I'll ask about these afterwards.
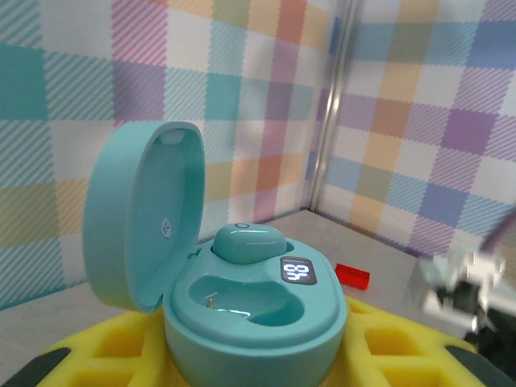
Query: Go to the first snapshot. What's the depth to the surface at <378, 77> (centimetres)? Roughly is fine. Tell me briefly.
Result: The camera depth at the surface at <378, 77> is 81 centimeters.
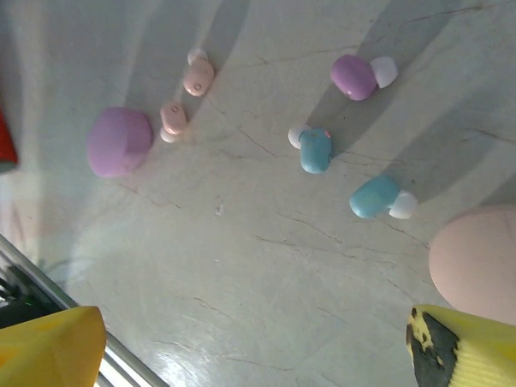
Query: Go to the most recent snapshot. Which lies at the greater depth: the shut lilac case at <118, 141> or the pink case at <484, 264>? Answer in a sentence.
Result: Between the shut lilac case at <118, 141> and the pink case at <484, 264>, the one lying at greater depth is the shut lilac case.
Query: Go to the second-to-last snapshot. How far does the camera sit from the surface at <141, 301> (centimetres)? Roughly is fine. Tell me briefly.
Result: The depth of the surface at <141, 301> is 6 centimeters.
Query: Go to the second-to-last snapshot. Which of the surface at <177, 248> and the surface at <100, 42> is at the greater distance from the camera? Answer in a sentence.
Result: Of the pair the surface at <177, 248> and the surface at <100, 42>, the one farther out is the surface at <100, 42>.
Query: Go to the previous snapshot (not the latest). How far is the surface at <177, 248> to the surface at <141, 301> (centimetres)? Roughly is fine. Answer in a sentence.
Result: The direct distance between the surface at <177, 248> and the surface at <141, 301> works out to 3 centimeters.
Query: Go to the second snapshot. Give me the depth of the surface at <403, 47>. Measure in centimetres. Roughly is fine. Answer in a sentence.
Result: The surface at <403, 47> lies at roughly 14 centimeters from the camera.
